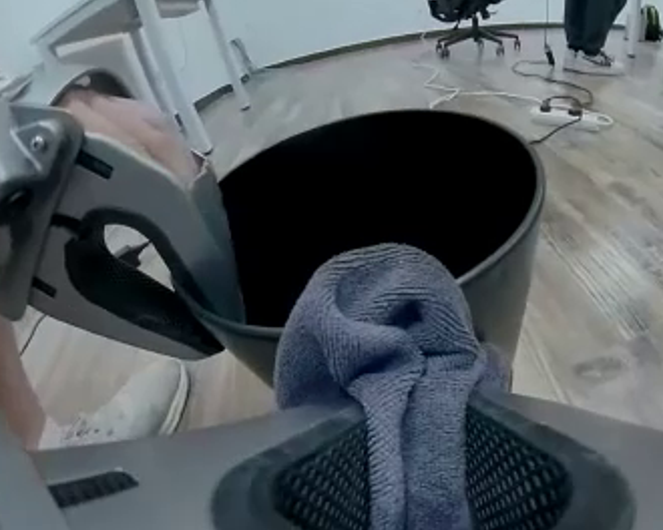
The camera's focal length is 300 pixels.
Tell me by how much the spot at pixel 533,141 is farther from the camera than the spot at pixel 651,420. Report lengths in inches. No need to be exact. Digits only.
17
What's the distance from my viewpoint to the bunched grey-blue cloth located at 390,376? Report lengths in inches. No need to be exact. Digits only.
4
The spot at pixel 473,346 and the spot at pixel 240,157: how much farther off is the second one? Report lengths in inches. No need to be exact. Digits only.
40
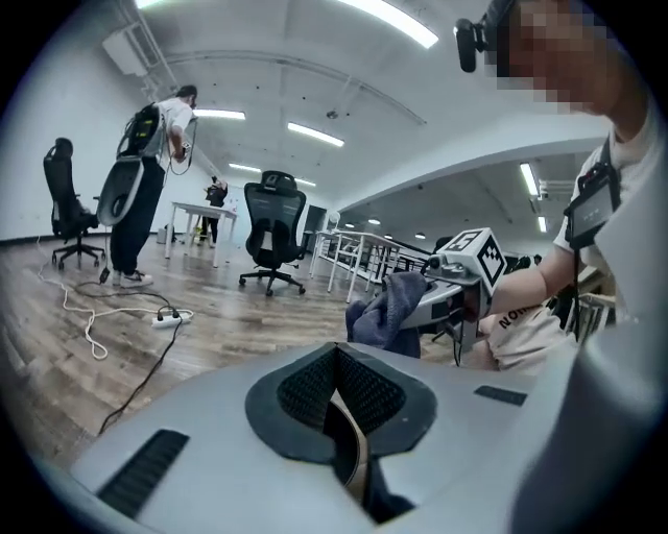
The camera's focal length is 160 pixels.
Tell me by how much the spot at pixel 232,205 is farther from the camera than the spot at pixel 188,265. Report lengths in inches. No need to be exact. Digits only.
17
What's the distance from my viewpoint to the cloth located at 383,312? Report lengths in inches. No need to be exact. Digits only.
7
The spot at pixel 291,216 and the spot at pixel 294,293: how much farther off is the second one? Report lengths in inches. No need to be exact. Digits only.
15
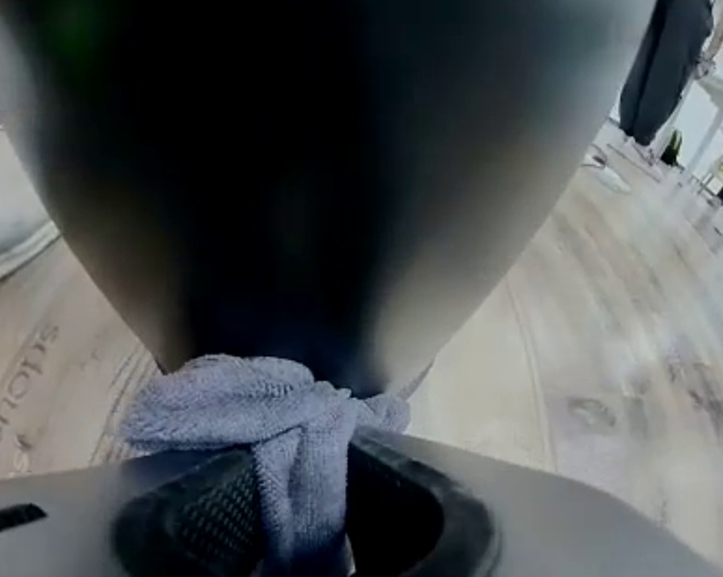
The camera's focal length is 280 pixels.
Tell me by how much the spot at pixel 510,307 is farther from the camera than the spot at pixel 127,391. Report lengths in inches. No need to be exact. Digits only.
4
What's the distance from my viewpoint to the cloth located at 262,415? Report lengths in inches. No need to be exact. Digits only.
3
